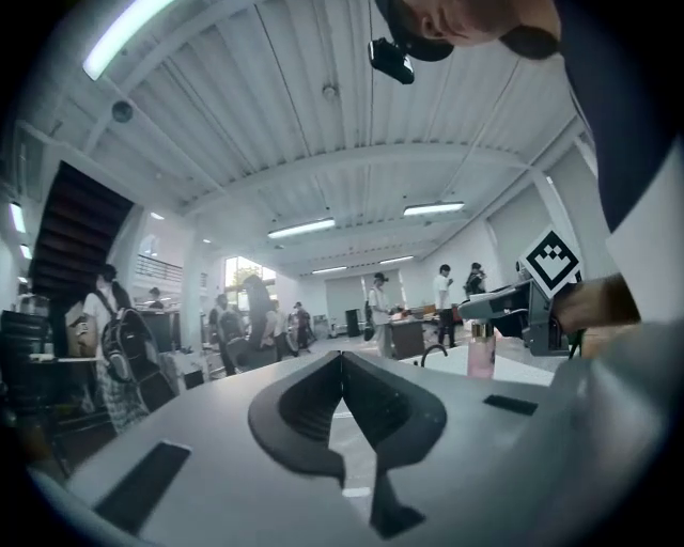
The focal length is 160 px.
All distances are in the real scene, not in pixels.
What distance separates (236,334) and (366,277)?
14.883 ft

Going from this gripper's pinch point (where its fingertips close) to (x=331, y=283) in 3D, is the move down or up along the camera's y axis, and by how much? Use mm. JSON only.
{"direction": "down", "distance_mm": 357}

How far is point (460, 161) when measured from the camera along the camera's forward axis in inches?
74.15

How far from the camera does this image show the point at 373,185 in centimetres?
240.4

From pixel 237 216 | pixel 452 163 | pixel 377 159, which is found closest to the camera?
pixel 377 159

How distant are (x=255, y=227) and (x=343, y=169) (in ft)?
6.883

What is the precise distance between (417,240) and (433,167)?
10.989ft

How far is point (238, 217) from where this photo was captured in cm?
259.5

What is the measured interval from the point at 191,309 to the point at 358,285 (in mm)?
4923

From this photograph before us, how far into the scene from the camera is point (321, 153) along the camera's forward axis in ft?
5.605

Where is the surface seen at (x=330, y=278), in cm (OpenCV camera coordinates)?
(-36.6, 21.0, 585.8)

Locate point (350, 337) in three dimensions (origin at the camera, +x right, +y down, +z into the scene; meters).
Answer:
(0.352, 2.480, 5.945)

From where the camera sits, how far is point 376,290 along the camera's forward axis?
2864mm

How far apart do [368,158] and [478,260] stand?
4063 millimetres

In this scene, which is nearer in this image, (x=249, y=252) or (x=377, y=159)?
(x=377, y=159)

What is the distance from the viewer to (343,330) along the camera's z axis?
5673mm

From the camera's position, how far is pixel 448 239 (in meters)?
4.709

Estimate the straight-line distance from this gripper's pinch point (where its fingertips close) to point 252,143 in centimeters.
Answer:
217.0

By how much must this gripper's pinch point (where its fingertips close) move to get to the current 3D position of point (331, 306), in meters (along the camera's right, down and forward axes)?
(-0.332, 1.158, 5.633)

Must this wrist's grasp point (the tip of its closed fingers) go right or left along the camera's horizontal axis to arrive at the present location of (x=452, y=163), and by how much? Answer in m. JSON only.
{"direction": "right", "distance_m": 1.734}

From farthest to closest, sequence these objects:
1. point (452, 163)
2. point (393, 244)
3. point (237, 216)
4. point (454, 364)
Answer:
1. point (393, 244)
2. point (237, 216)
3. point (452, 163)
4. point (454, 364)

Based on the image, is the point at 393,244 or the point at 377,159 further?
the point at 393,244

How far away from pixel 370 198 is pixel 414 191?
32.56 inches

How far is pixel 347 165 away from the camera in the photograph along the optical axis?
1714mm

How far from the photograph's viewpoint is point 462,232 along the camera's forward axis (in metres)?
4.077

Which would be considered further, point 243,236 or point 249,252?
point 249,252

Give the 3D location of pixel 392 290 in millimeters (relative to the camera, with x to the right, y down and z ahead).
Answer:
(1883, 636, 5689)
